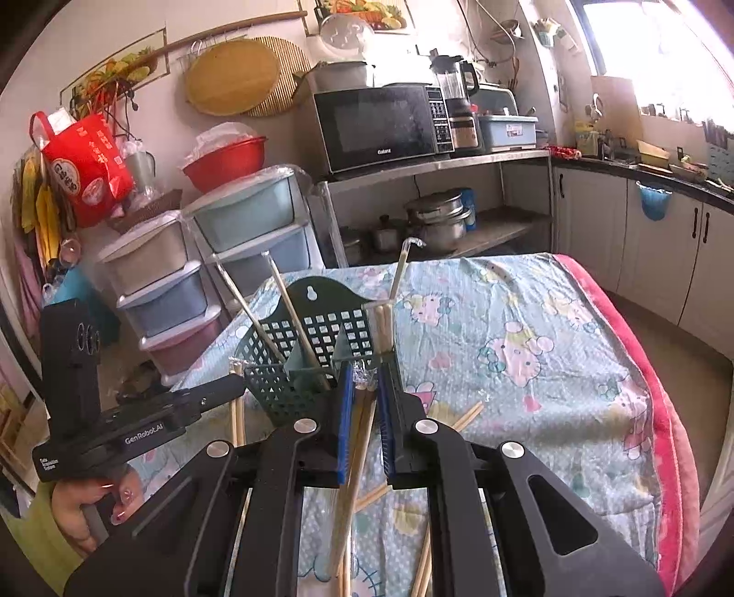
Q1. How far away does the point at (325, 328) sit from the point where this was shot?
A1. 33.0 cm

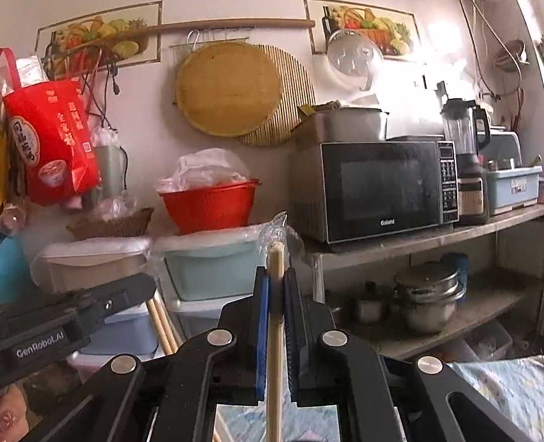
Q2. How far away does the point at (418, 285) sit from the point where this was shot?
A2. 88.8 cm

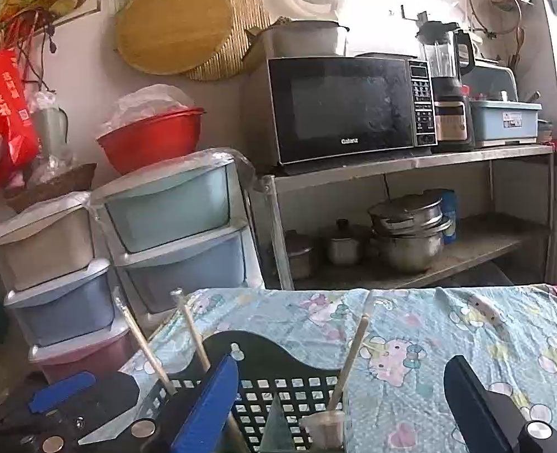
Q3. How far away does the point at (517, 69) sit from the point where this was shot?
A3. 128.8 cm

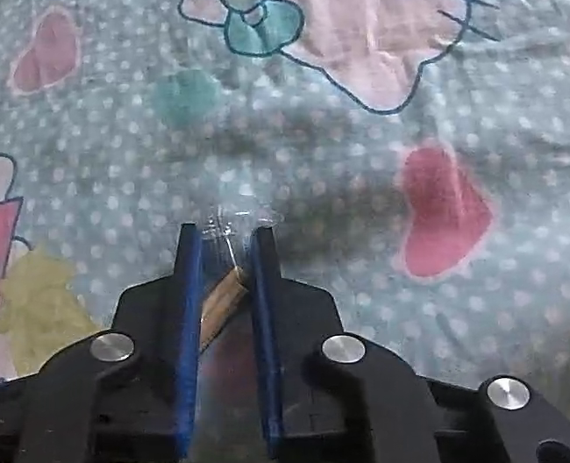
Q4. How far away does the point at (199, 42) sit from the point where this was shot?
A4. 15.2 cm

